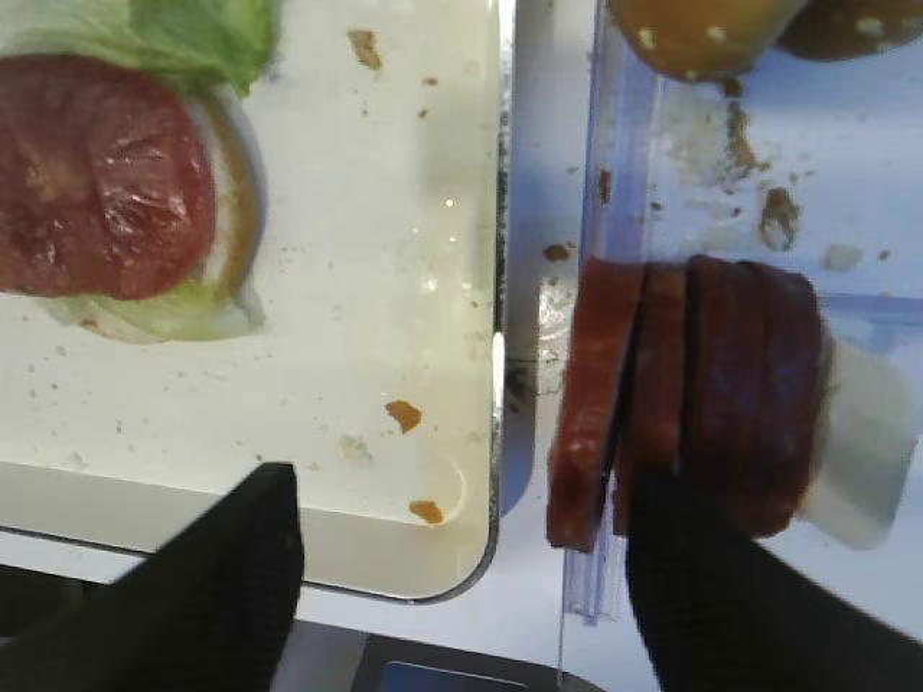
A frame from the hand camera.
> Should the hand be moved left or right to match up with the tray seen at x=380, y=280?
left
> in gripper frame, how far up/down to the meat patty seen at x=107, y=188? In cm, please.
4.0 up
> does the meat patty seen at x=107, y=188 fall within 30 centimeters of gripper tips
Yes
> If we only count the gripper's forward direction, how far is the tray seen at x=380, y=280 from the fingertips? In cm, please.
9.4
